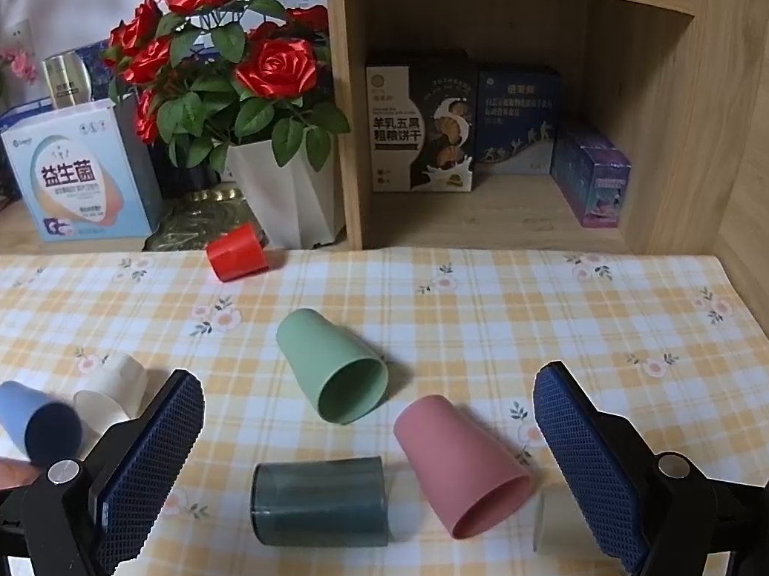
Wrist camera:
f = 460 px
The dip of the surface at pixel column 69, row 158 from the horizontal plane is 89°.
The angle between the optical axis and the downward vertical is 50°.
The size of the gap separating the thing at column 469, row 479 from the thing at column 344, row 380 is 2.0 inches.
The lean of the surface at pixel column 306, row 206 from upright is 10°.
